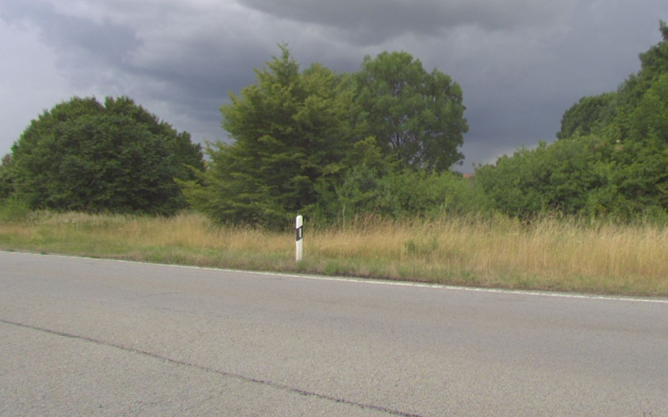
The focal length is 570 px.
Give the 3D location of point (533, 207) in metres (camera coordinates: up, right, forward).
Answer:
(0.01, 7.15, 19.88)

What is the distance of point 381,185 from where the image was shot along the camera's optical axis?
1991cm

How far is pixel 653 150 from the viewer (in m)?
20.3

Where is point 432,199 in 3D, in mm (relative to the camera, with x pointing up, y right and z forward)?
(311, 3319, 19053)

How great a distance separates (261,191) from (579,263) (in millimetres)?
12495

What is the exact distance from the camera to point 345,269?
34.8 feet

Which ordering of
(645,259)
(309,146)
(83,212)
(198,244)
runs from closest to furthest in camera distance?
(645,259)
(198,244)
(309,146)
(83,212)

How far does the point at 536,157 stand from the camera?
21696 millimetres

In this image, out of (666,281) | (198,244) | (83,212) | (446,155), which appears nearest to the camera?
(666,281)

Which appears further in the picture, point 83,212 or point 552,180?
point 83,212

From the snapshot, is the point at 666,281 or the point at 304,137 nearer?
the point at 666,281

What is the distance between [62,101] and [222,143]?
28717 mm

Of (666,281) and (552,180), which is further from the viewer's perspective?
(552,180)

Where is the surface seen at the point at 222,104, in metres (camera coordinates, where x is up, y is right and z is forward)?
(3.93, -4.24, 22.64)

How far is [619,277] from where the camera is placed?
995 centimetres

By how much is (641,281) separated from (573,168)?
1169 cm

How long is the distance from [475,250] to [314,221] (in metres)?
7.12

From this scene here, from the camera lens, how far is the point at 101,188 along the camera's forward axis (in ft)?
108

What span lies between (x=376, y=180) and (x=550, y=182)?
6.63 m

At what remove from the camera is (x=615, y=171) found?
66.7ft

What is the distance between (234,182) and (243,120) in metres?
2.53

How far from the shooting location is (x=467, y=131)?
89.7 ft

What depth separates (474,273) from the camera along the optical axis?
10.7 meters
